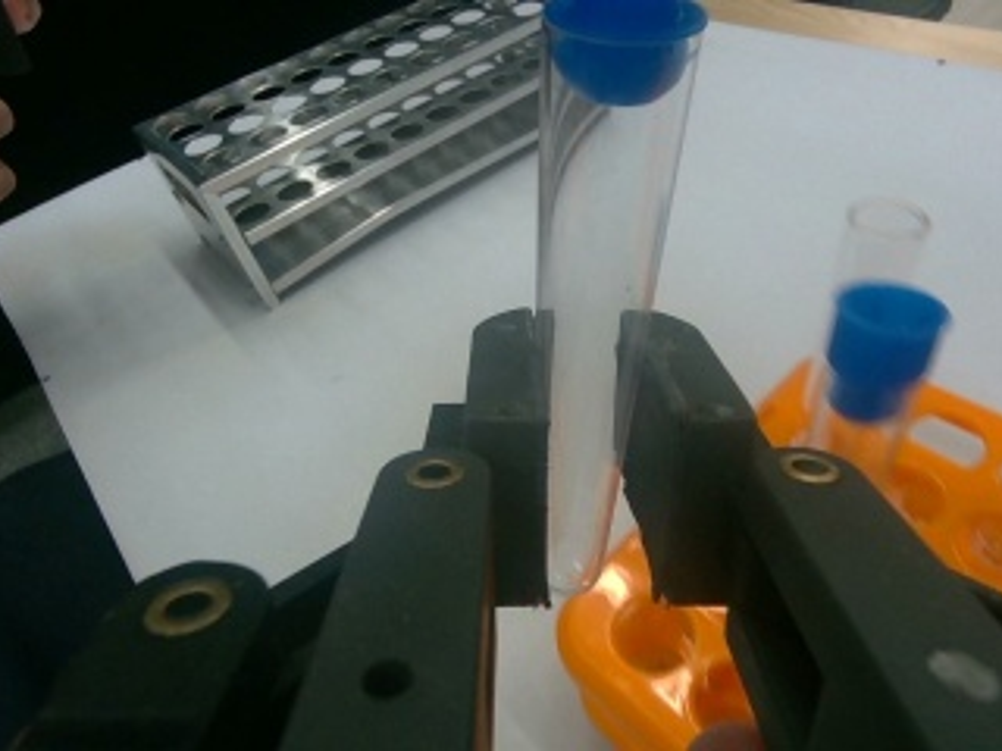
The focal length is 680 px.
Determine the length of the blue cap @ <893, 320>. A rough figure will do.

22 millimetres

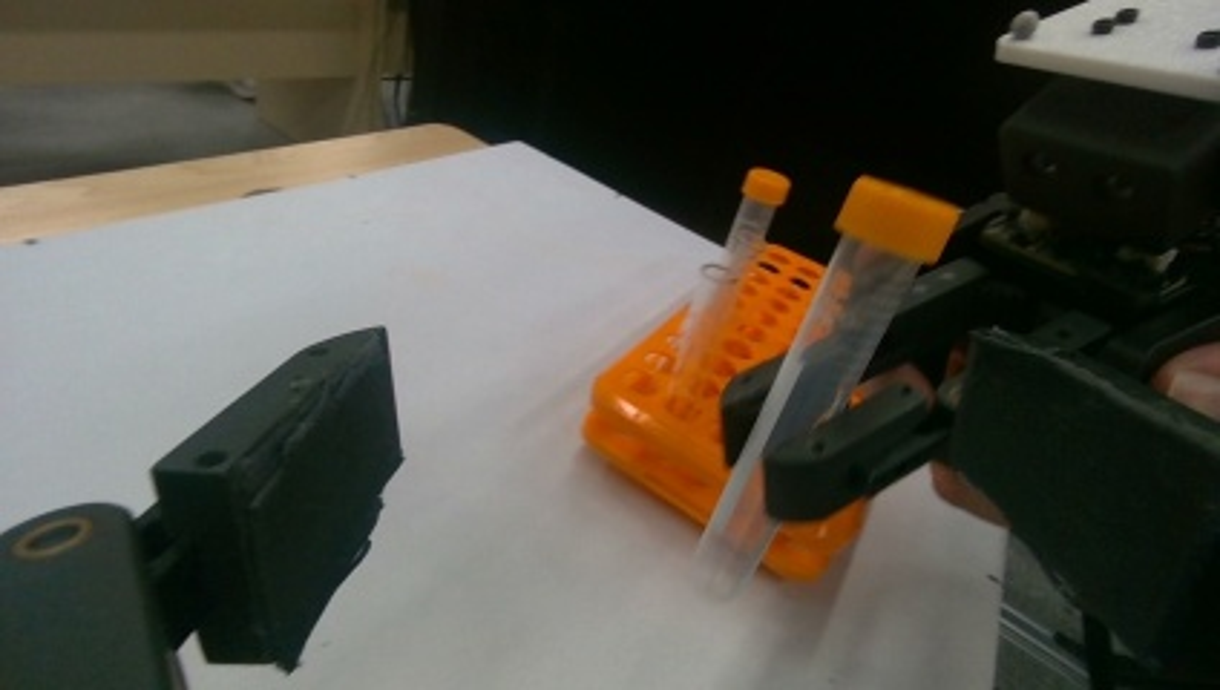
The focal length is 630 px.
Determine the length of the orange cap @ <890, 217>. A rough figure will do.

20 millimetres

